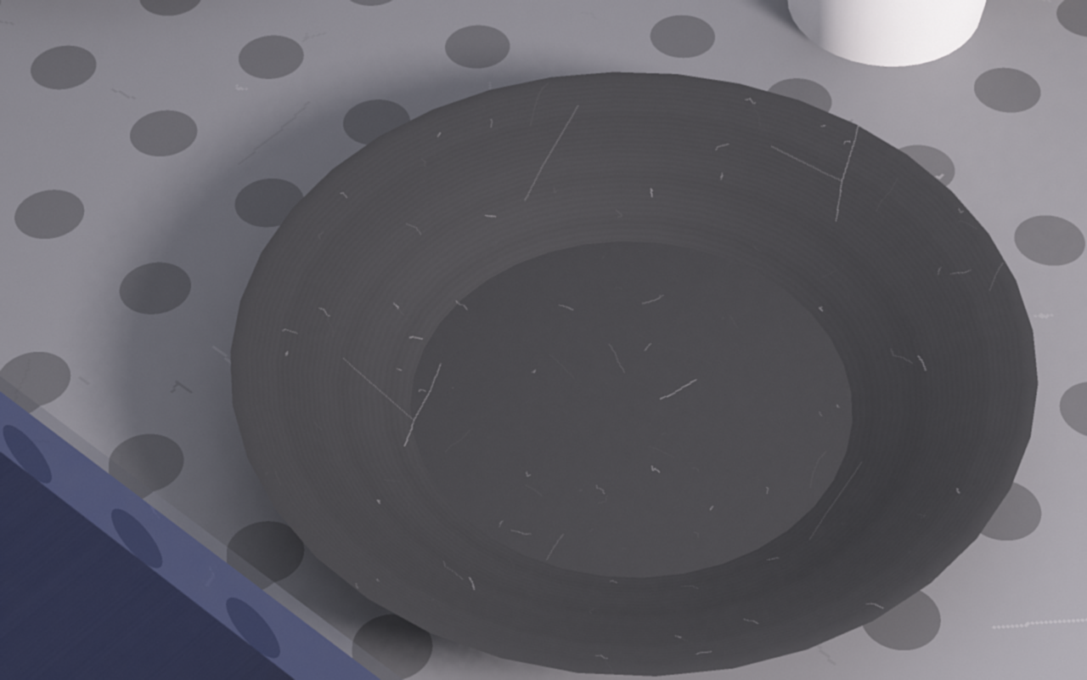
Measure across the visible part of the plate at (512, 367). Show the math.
Actual size ~ 16.6 cm
Opposite edges: (230, 355), (1036, 391)
Apparent size = sqrt((1036 - 230)**2 + (391 - 355)**2) = 807 px
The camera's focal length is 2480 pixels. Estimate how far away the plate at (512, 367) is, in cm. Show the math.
Depth = focal length * actual size / apparent size = 2480 * 16.6 / 807 = 51.0 cm
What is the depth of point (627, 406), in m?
0.528
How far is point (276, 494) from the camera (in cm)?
49.0
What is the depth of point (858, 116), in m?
0.594
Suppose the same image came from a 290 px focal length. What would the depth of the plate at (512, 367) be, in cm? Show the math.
Depth = focal length * actual size / apparent size = 290 * 16.6 / 807 = 6.0 cm
